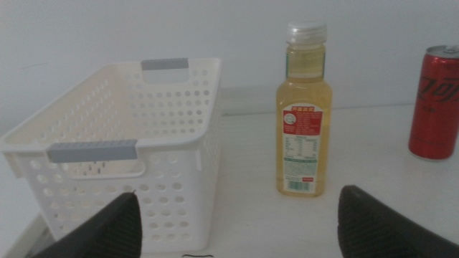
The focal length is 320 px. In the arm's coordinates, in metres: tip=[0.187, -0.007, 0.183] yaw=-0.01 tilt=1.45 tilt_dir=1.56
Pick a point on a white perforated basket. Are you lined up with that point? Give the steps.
White perforated basket: pixel (107, 146)
Going straight down, the gripper lands: below the picture
Error right in the picture ≈ -0.100 m
Error up in the picture ≈ 0.129 m
Picture right, in the arm's axes = (cos(yaw), sin(yaw)) = (cos(-0.01), sin(-0.01)) = (1.000, -0.010)
Picture up, in the arm's axes = (-sin(yaw), cos(yaw)) = (0.010, 1.000)
Move = error right · picture right + error up · picture up = -0.100 · (1.000, -0.010) + 0.129 · (0.010, 1.000) = (-0.099, 0.130) m
Target = tip + move = (0.187, -0.007) + (-0.099, 0.130) = (0.088, 0.123) m
Length of the move = √((-0.099)² + 0.130²) = 0.163 m
Lined up (within 0.02 m)? 0.163 ≥ 0.02, so no
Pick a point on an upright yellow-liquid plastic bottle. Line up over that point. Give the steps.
Upright yellow-liquid plastic bottle: pixel (303, 114)
Going straight down, the gripper lands: below the picture
Error right in the picture ≈ 0.073 m
Error up in the picture ≈ 0.218 m
Picture right, in the arm's axes = (cos(yaw), sin(yaw)) = (cos(-0.01), sin(-0.01)) = (1.000, -0.010)
Picture up, in the arm's axes = (-sin(yaw), cos(yaw)) = (0.010, 1.000)
Move = error right · picture right + error up · picture up = 0.073 · (1.000, -0.010) + 0.218 · (0.010, 1.000) = (0.075, 0.217) m
Target = tip + move = (0.187, -0.007) + (0.075, 0.217) = (0.262, 0.210) m
Length of the move = √(0.075² + 0.217²) = 0.230 m
Lined up before the move (within 0.02 m)? 0.230 ≥ 0.02, so no
